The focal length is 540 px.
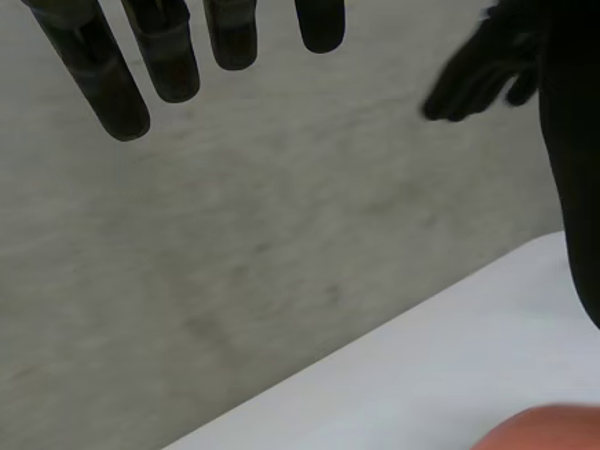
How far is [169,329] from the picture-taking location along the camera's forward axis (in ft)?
2.088

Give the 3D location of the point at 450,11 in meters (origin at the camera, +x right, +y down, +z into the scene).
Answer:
(0.251, -0.354, 0.900)

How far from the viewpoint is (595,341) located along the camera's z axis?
0.440 metres

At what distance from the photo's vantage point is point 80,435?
0.580 m

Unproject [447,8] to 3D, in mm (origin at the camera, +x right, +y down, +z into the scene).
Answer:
(246, -358, 899)

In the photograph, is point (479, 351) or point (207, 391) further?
point (207, 391)

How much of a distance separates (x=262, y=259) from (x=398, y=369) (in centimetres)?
23.4

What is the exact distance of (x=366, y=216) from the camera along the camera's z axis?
77.9cm

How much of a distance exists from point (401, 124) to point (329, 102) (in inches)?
4.96

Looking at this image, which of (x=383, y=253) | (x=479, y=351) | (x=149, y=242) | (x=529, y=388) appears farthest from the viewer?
(x=383, y=253)

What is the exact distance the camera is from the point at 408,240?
0.808 metres

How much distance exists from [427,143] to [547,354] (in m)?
0.459

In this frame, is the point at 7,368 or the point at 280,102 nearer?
the point at 7,368

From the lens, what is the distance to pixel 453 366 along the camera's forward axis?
509 millimetres

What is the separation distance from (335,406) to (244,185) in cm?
30.6

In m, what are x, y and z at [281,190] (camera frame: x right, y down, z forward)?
(-0.023, -0.045, 0.724)

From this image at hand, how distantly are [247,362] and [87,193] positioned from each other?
27.2 cm

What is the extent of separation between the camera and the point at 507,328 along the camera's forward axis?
1.811ft

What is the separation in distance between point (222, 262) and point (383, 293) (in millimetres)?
245

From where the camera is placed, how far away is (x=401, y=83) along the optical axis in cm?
83.6

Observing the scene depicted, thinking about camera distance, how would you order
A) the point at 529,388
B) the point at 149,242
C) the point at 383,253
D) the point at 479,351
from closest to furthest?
the point at 529,388
the point at 479,351
the point at 149,242
the point at 383,253

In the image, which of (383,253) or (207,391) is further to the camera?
(383,253)

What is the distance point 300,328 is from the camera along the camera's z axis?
2.335ft
